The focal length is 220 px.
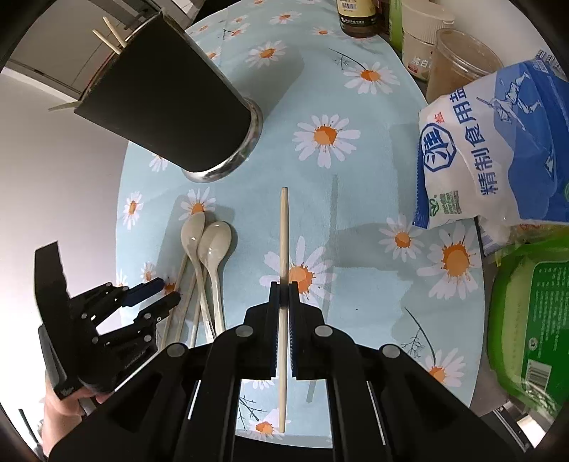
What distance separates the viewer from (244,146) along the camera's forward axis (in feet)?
0.689

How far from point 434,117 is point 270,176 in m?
0.157

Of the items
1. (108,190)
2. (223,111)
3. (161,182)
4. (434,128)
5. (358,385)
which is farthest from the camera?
(108,190)

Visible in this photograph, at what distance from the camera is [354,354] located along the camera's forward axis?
0.064 metres

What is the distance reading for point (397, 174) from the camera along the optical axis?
0.529 feet

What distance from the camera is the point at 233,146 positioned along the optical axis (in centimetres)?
20.3

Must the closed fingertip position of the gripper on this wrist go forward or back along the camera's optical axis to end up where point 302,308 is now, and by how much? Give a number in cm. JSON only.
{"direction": "back", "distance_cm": 3.4}

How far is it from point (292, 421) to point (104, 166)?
67.00 inches

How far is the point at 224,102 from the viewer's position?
16.3cm

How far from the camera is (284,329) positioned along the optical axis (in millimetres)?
127

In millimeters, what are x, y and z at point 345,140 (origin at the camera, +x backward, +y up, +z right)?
(-180, 87, 58)

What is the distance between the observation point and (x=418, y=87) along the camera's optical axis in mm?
154

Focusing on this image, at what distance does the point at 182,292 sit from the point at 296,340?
19.0 centimetres

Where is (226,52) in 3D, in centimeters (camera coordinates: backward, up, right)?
(-26.7, 31.5, -9.6)

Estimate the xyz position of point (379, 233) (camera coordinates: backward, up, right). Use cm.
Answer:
(-16.2, 0.2, 7.8)

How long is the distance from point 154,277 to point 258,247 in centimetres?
15.6

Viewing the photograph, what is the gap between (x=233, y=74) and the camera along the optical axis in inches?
9.72

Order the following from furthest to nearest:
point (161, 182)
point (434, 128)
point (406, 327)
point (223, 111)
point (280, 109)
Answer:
point (161, 182) > point (280, 109) > point (223, 111) > point (406, 327) > point (434, 128)

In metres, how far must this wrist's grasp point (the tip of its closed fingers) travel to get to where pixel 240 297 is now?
0.082

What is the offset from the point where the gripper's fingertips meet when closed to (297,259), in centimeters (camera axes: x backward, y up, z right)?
(-5.4, 1.7, 1.2)

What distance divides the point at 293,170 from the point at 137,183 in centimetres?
25.7

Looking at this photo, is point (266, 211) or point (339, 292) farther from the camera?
point (266, 211)

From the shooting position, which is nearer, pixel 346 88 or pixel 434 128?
pixel 434 128

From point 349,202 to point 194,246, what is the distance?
5.88 inches

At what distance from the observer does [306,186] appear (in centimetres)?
18.8

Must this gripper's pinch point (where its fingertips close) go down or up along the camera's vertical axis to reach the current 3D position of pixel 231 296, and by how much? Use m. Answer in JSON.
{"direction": "down", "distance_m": 0.021}
